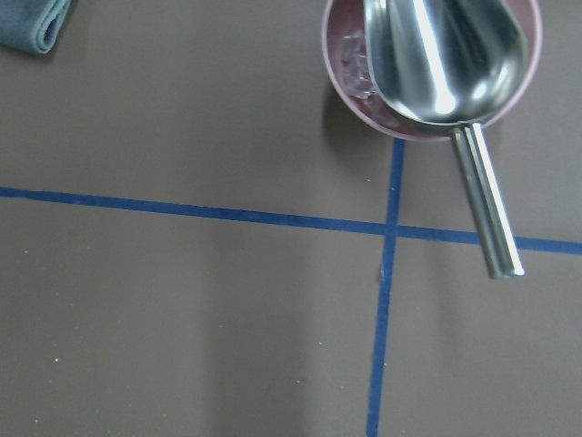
- pixel (505, 361) camera range (centimeters): 35.0
- range to pixel (173, 91) (centimeters): 38.4
- estimated depth of pixel (78, 261) (centimeters): 39.2
- pixel (217, 28) depth (centimeters): 38.1
- pixel (306, 187) depth estimate (centimeters): 36.9
- pixel (13, 246) camera range (centimeters): 39.9
- point-to-point distance pixel (19, 87)–pixel (217, 28) (centimeters): 20.0
- pixel (505, 361) to pixel (13, 246) dist (centimeters): 45.5
